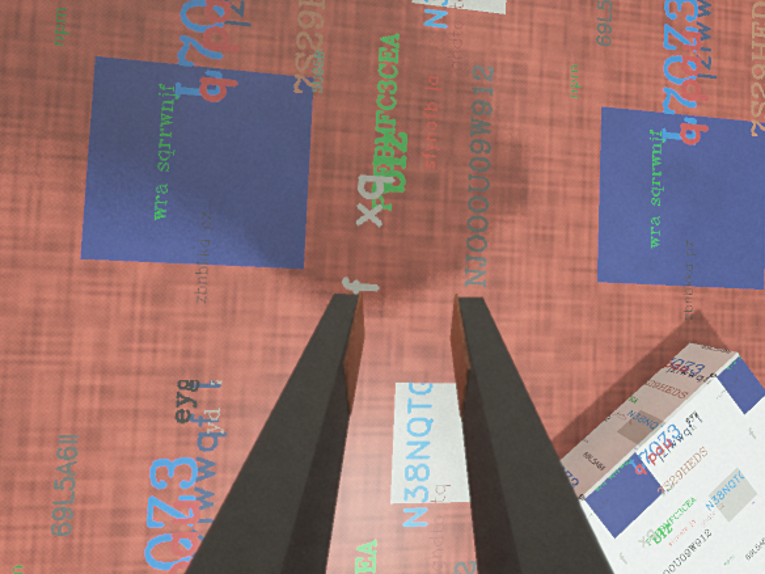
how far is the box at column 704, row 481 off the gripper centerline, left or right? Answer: 115 mm to the right
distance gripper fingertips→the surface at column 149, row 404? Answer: Approx. 115 mm
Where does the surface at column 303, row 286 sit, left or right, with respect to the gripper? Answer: Left
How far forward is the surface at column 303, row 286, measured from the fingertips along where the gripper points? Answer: Approx. 43 mm
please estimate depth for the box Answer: Approx. 140 mm
